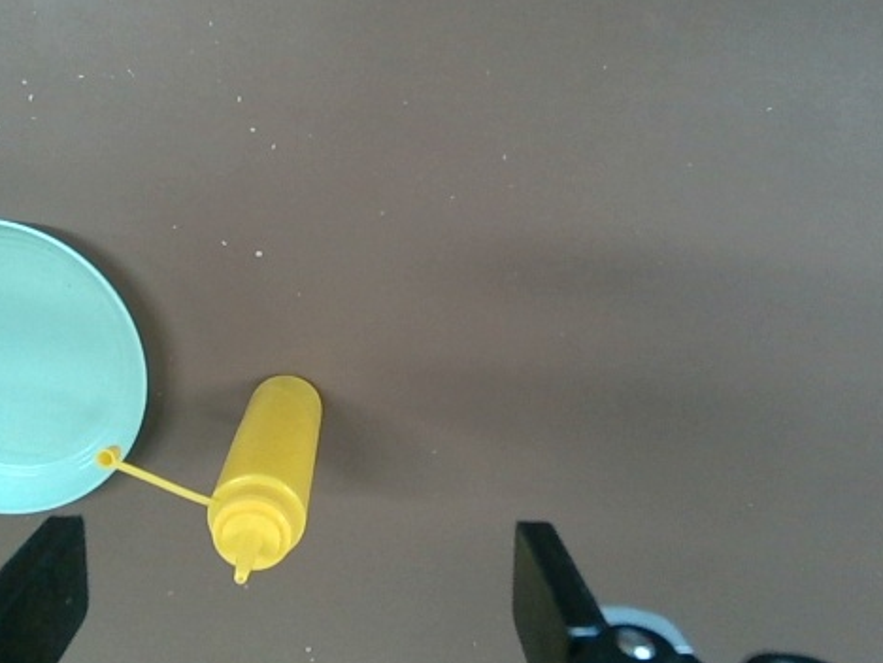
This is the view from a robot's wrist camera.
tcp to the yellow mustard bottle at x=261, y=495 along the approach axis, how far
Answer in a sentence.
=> The forward offset of the yellow mustard bottle at x=261, y=495 from the gripper's fingertips along the approach axis is 6.9 in.
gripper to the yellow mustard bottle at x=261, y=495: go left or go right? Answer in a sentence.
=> Measured against the claw, the yellow mustard bottle at x=261, y=495 lies left.
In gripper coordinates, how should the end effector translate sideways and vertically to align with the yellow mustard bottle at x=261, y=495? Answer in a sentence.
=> The alignment correction needed for the yellow mustard bottle at x=261, y=495 in gripper coordinates is 1.3 in to the left and 2.7 in down.
